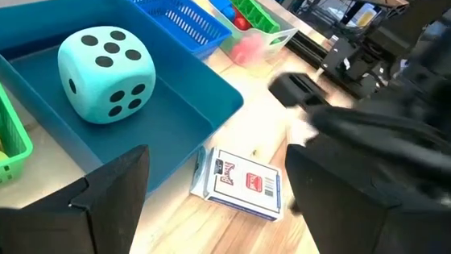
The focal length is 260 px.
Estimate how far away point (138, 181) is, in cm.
8.8
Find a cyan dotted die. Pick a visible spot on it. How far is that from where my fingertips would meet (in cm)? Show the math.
Where the fingertips would meet: pixel (222, 157), depth: about 11.0 cm
Cyan dotted die: pixel (105, 64), depth: about 25.2 cm
Ahead = object depth - fingertip depth = 25.2 - 11.0 = 14.2 cm
Right of the fingertips: about -9.9 cm
Down from the fingertips: about -6.5 cm
Total distance = sqrt(ahead^2 + right^2 + down^2) = sqrt(14.2^2 + (-9.9)^2 + (-6.5)^2) = 18.5 cm
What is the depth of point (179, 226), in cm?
26.5
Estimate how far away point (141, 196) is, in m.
0.093
